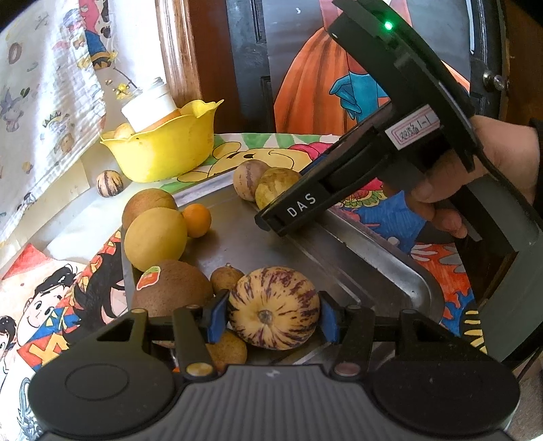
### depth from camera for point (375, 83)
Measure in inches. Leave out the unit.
21.7

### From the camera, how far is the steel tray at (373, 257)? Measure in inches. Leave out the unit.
7.6

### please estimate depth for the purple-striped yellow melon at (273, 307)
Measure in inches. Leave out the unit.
4.8

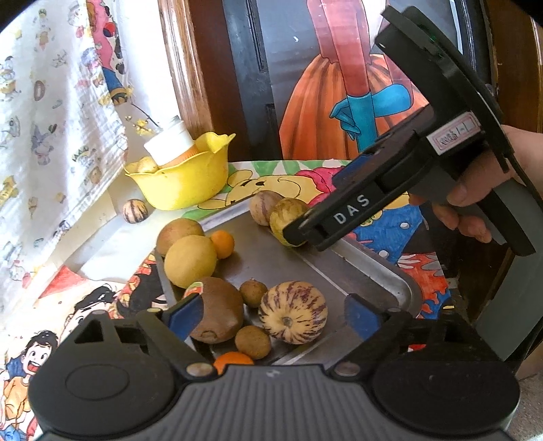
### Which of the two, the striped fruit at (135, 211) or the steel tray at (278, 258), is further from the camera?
striped fruit

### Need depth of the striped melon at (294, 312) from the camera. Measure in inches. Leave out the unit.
6.9

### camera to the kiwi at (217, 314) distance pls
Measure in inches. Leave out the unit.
7.4

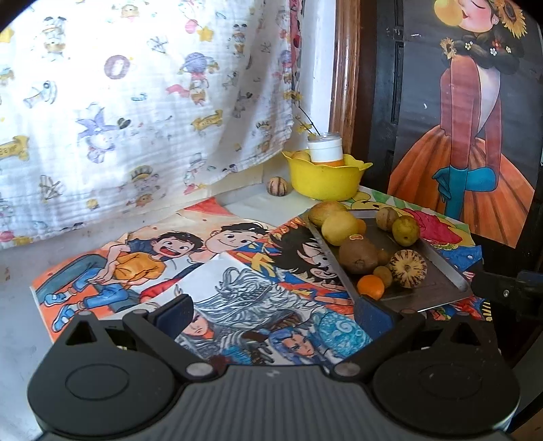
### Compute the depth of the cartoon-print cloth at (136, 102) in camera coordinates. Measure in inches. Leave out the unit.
9.8

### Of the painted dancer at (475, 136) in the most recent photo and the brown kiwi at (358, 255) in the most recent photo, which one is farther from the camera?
painted dancer

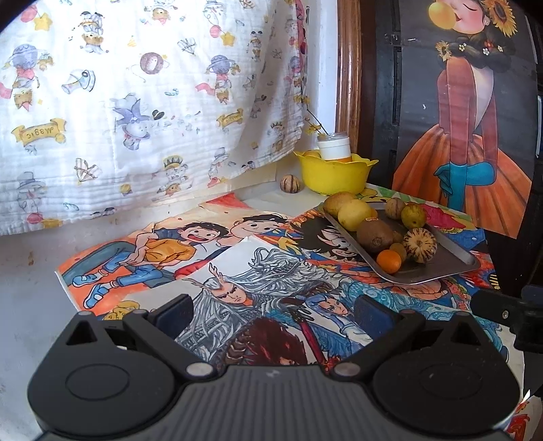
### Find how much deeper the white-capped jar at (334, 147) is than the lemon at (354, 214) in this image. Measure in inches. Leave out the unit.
6.6

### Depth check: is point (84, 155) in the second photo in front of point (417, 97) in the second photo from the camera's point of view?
yes

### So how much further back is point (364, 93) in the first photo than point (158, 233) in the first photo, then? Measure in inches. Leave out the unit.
15.1

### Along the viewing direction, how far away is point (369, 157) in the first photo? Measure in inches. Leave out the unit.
4.3

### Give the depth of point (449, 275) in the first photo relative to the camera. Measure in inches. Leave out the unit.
6.5

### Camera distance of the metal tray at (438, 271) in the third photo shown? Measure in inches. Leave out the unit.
13.1

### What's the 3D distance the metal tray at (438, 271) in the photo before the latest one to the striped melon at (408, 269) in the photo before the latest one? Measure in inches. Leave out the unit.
4.1

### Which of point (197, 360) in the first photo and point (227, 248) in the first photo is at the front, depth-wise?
point (197, 360) in the first photo

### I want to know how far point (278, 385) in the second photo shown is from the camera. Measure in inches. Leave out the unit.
2.1

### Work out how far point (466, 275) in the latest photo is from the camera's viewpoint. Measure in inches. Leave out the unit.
11.2

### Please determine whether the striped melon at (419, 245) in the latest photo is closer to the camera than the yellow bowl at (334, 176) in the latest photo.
yes

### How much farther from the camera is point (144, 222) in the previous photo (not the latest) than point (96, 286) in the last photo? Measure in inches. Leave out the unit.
6.1

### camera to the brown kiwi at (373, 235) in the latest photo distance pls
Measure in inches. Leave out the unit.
13.2

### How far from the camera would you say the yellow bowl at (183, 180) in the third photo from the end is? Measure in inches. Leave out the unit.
14.9

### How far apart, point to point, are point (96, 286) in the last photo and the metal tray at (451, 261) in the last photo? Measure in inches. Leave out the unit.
19.2

